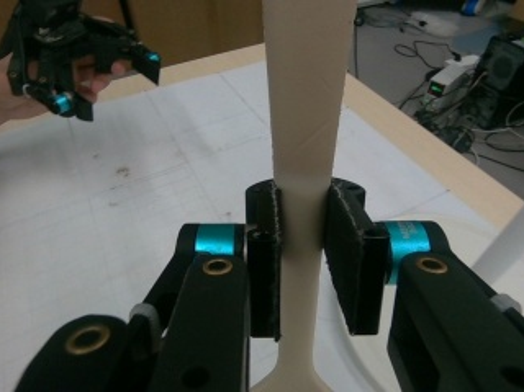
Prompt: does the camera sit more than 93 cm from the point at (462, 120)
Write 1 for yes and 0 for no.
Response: 1

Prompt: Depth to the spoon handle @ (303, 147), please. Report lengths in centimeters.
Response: 8.5 cm.

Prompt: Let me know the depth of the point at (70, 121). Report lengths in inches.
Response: 20.9 in.

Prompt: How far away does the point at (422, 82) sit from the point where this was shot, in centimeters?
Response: 181.9 cm.

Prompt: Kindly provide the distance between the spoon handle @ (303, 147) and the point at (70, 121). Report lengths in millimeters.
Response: 545 mm.

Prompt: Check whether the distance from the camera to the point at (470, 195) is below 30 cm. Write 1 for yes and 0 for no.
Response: 0

